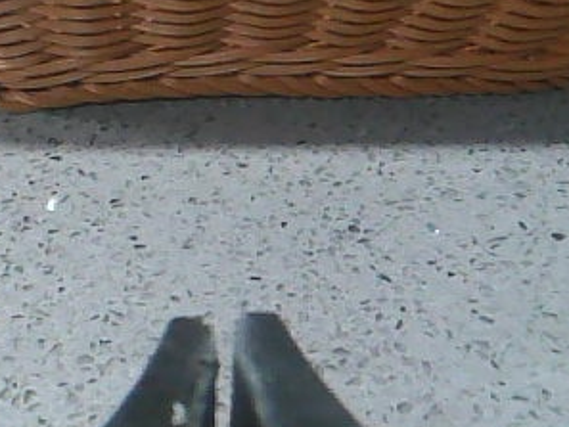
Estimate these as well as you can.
Query: Give me the range from the camera to pixel x=10, y=165.
A. 10.3 centimeters
B. 22.4 centimeters
Result: B
Query: Is the gap between the camera and pixel x=150, y=136 smaller than 52 centimeters?
A. No
B. Yes
Result: B
Query: Is the separation between pixel x=81, y=345 and the camera under 9.7 centimeters?
A. Yes
B. No
Result: B
Query: Say the depth of pixel x=91, y=253.
A. 20.1 centimeters
B. 32.8 centimeters
C. 12.4 centimeters
Result: A
Query: Does the gap between the lens and pixel x=384, y=125 exceed 50 centimeters?
A. Yes
B. No
Result: B
Query: Pixel x=255, y=353 — depth?
A. 3.3 centimeters
B. 10.1 centimeters
C. 5.8 centimeters
Result: B
Query: Find the distance between pixel x=370, y=190 and the camera.
A. 22.4 centimeters
B. 15.0 centimeters
C. 50.6 centimeters
D. 33.7 centimeters
Result: A
